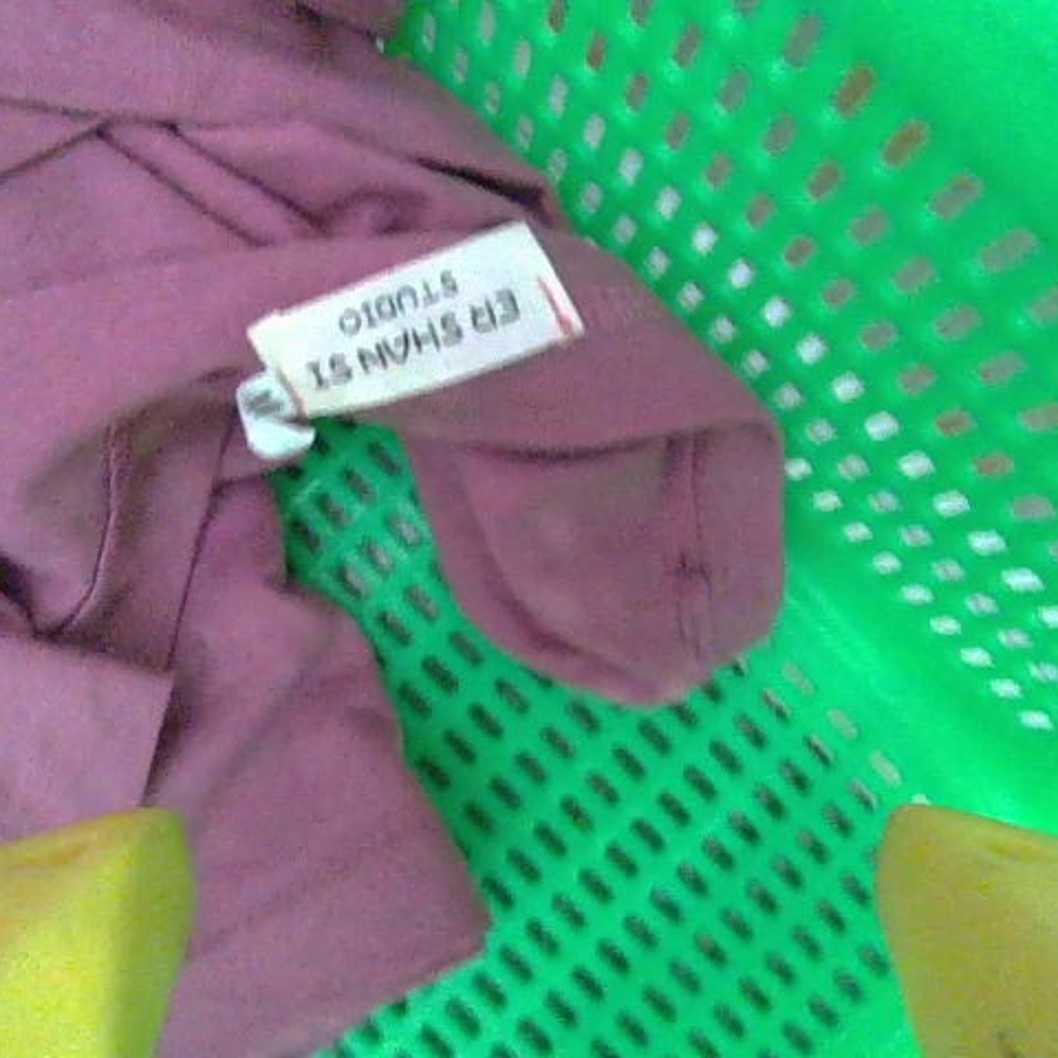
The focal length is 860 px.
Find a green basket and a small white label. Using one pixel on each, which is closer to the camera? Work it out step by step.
Green basket: pixel (940, 219), depth ≈ 8.6 cm
Small white label: pixel (472, 307), depth ≈ 11.2 cm
Depths: 8.6 < 11.2
Closer to the camera: green basket
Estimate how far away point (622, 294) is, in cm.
12.1
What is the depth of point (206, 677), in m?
0.140
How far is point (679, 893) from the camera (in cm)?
15.6
